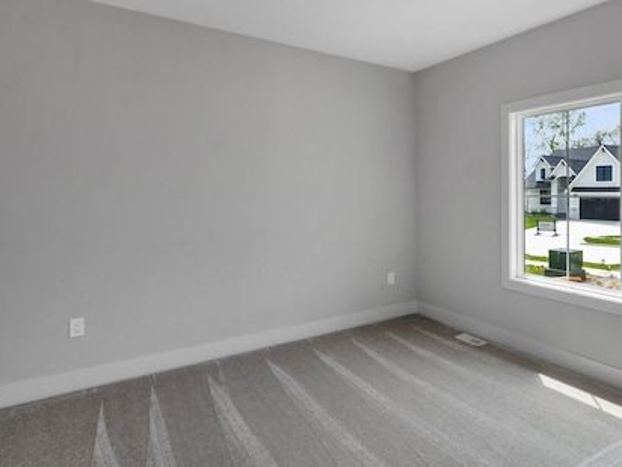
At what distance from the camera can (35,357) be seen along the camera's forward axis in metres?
3.03

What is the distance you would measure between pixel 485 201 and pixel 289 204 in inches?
69.5

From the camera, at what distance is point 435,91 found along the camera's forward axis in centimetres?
398

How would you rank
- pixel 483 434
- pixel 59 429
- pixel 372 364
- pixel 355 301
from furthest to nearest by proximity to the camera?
pixel 355 301
pixel 372 364
pixel 59 429
pixel 483 434

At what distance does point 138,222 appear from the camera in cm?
322

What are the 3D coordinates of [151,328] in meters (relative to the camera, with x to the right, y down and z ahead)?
(-1.12, 0.68, 3.33)

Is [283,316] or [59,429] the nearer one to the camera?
[59,429]

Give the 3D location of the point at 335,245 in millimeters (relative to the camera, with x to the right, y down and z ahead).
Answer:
(269, 104, 3995)

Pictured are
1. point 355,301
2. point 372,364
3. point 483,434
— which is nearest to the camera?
point 483,434

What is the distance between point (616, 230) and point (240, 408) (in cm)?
279

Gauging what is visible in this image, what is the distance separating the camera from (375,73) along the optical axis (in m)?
4.04

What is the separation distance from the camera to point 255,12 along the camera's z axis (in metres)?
2.98

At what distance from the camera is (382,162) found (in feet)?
13.7

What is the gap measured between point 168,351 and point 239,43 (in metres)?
2.47

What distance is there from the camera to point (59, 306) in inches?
121

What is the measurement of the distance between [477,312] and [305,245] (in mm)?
1694

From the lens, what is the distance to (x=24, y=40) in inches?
112

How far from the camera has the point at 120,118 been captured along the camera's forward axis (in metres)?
3.11

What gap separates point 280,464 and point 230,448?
1.03 feet

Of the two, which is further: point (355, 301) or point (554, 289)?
point (355, 301)

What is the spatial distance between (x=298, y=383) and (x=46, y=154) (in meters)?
2.24

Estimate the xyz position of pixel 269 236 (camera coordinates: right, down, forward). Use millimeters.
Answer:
(-325, 12, 3686)

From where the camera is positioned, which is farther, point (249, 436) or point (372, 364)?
point (372, 364)
